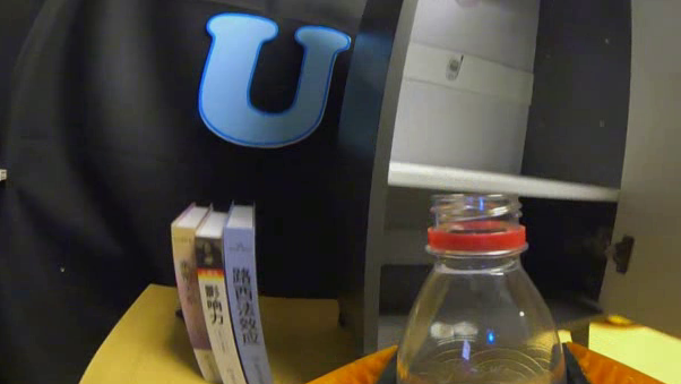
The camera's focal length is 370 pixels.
1. Compute the depth of the spot at pixel (634, 67) in camera coordinates. (in centimeters) A rough figure will do. Leave out the unit.
36
2. Can you tell me which is farther away, the spot at pixel (499, 343) or the spot at pixel (311, 91)?
spot at pixel (311, 91)
3. is the spot at pixel (482, 333) further away than 20 cm from cam
No
4. In this image, which is closer: the spot at pixel (663, 56) or the spot at pixel (261, 196)?
spot at pixel (663, 56)
5. Give me the range from the camera to the spot at pixel (670, 303). (in centimeters) A rough figure will do. Leave out the unit.
29
6. Tell me how far it is between the spot at pixel (670, 303) and the spot at pixel (261, 196). (in centimeters) A rough figure will do. Leave out the unit.
74
7. What's the straight distance from the spot at pixel (482, 333) over to the spot at pixel (634, 67) (centimeters)? A rough figure will do. Leave out the unit.
52
